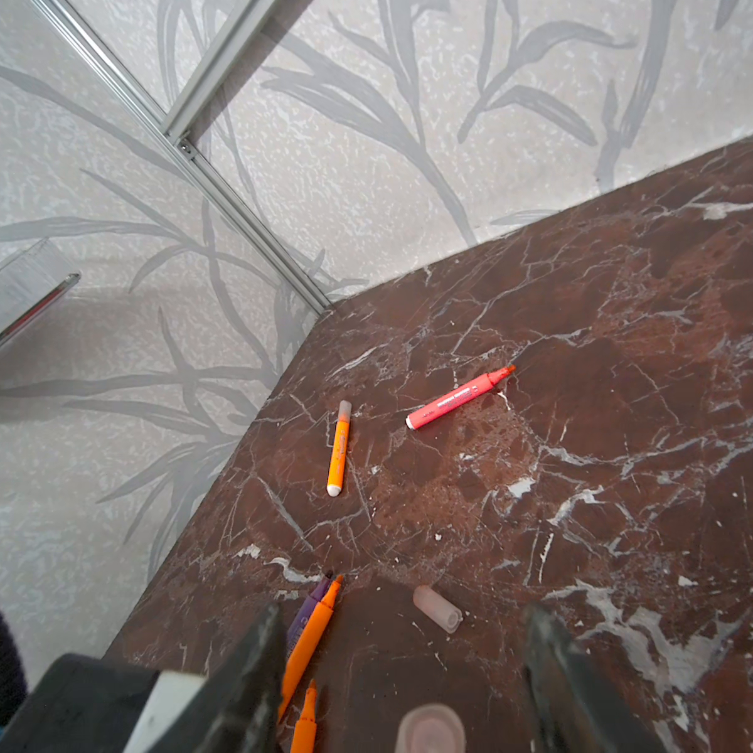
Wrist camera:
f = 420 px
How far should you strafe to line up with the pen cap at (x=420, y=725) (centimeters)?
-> right 1.6 centimeters
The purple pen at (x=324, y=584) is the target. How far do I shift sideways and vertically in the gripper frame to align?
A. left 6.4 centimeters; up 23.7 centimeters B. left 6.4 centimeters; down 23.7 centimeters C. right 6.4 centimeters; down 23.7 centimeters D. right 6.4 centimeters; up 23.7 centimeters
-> B
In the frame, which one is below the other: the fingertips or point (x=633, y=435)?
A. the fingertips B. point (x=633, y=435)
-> A
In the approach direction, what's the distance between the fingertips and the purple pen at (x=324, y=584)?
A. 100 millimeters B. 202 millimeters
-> B
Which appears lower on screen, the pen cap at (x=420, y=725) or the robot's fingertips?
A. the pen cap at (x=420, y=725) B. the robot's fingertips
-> A
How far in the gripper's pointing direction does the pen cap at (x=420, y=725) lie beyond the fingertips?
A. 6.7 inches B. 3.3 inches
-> B
